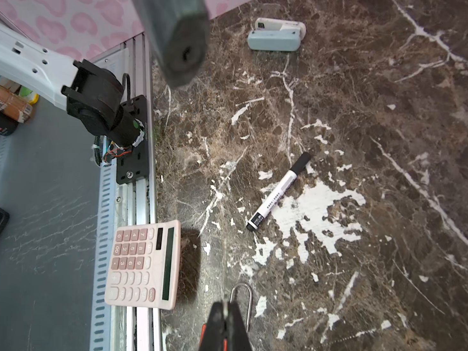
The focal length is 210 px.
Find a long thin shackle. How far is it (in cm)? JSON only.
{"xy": [245, 297], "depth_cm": 30.6}
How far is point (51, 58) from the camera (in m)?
0.312
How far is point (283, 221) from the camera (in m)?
0.322
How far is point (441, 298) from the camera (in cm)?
24.4
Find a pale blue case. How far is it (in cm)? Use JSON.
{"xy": [274, 36], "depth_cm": 40.6}
